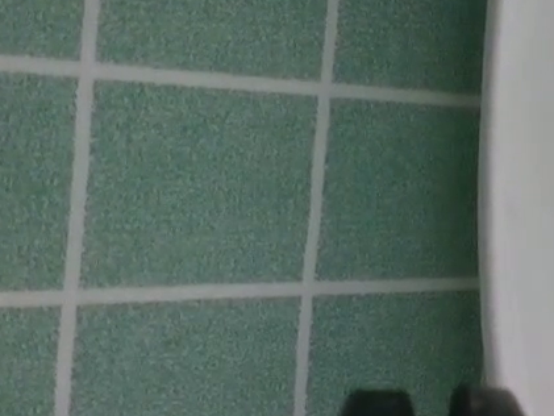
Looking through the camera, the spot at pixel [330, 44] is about 226 mm away.
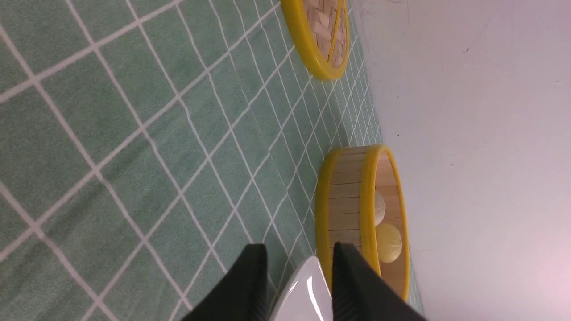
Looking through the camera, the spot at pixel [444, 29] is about 727 mm away.
